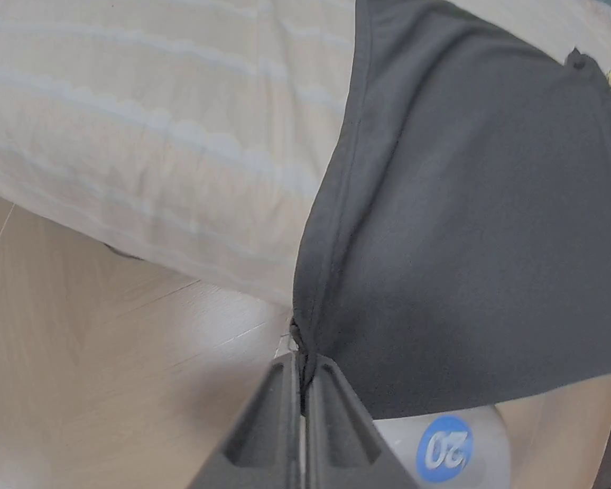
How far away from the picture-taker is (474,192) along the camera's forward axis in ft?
0.65

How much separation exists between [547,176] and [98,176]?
410 mm

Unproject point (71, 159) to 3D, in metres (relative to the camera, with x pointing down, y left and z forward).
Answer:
(-0.067, 0.197, 0.180)

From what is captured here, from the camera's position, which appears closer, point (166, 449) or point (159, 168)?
point (159, 168)

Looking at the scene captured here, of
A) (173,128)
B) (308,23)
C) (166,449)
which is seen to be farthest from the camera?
(166,449)

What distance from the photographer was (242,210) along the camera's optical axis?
0.597 feet

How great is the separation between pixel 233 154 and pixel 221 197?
31mm

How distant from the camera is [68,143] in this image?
172mm

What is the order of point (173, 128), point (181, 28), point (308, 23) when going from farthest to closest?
point (308, 23) > point (181, 28) > point (173, 128)

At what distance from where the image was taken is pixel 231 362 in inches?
21.33

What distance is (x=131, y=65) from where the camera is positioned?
0.18m

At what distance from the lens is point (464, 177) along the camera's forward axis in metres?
0.20

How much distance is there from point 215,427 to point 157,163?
1.839 ft

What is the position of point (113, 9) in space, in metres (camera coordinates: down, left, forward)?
(-0.249, 0.208, 0.194)

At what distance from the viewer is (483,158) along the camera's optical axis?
0.678 ft

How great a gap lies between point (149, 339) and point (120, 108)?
498mm

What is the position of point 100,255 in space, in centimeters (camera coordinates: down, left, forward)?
(3.2, 46.2, 53.3)

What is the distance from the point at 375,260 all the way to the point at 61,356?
0.71 meters

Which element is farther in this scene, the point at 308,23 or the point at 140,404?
the point at 140,404

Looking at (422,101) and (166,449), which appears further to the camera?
(166,449)

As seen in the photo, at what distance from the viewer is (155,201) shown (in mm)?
195

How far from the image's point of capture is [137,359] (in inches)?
19.94

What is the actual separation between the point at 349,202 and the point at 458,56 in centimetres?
23.2
